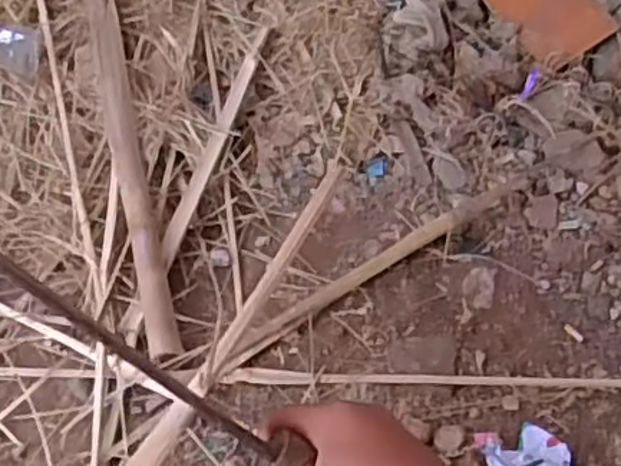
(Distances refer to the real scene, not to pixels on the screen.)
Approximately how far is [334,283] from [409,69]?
362 mm

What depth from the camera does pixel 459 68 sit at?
1.164m

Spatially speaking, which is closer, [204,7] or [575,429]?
[575,429]

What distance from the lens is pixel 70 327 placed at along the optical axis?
3.117 feet

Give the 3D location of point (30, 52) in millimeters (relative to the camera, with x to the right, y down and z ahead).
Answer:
(-402, -257, 1195)

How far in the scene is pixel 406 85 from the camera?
1132 mm

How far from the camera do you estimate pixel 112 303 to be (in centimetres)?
94.9

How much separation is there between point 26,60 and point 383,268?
24.01 inches

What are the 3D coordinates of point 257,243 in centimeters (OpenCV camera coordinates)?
(-6.8, 1.4, 103.7)

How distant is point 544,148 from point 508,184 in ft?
0.263

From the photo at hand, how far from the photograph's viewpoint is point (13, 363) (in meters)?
0.913

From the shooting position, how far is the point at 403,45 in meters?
1.168

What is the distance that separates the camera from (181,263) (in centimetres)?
100.4

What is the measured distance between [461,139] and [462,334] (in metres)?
0.309

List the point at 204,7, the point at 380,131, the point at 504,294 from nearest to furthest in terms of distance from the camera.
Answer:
1. the point at 504,294
2. the point at 380,131
3. the point at 204,7

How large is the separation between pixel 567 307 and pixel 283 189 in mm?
403

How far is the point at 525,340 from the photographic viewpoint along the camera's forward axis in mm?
930

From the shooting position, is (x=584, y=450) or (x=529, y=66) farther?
(x=529, y=66)

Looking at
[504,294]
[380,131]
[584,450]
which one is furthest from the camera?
[380,131]

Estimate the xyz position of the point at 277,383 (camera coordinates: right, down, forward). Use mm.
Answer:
(-37, 169, 883)

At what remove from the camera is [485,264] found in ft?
3.289

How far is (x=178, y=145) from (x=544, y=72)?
0.531 m

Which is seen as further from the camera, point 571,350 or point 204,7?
point 204,7
